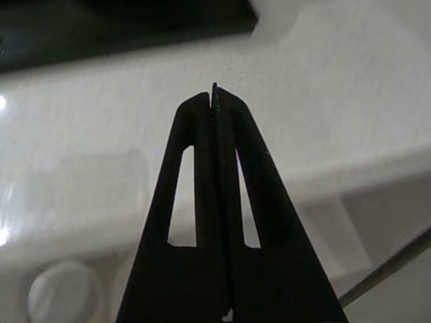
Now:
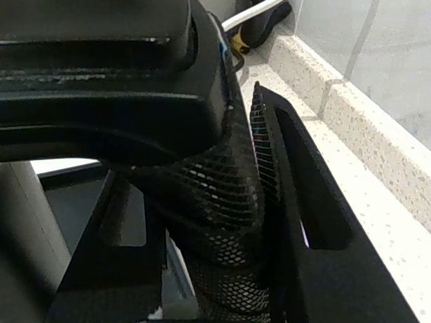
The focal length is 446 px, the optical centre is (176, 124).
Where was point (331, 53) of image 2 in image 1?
out of view
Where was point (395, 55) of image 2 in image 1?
out of view
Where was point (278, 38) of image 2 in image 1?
out of view
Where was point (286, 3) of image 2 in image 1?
out of view
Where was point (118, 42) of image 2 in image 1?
out of view
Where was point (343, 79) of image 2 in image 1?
out of view
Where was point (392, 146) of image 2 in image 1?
out of view
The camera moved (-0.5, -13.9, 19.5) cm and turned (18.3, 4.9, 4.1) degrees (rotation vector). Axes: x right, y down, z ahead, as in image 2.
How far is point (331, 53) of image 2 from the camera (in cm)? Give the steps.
Match in image 1: out of view, so can't triangulate
Depth by eye: about 43.2 cm
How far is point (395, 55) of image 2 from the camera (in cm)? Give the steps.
Match in image 1: out of view, so can't triangulate
Depth by eye: about 35.9 cm
